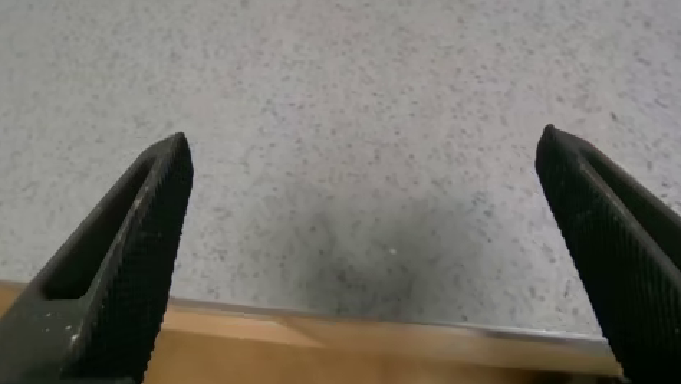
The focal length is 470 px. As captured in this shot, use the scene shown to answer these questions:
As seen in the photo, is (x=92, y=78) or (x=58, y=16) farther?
(x=58, y=16)

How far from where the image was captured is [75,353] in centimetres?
6.6

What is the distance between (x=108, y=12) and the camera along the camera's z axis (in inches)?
18.51

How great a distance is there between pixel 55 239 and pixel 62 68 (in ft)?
0.610

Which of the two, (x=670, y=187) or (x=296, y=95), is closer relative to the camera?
(x=670, y=187)

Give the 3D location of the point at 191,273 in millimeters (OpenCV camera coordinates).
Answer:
(-109, 60, 340)

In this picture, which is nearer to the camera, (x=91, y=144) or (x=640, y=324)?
(x=640, y=324)

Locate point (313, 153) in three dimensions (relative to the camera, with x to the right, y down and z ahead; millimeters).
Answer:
(-21, -31, 364)

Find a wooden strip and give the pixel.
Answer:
(236, 354)

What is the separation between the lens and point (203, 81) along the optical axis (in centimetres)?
41.1

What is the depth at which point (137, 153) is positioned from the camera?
0.390 m

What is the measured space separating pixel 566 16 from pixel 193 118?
32.5 cm

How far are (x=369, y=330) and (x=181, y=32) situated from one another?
1.078 ft

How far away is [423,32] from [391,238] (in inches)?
7.29

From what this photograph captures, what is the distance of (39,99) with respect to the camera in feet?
1.425

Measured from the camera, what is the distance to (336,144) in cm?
36.4

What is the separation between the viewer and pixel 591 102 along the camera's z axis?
344mm

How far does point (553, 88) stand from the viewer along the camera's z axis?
0.353 meters
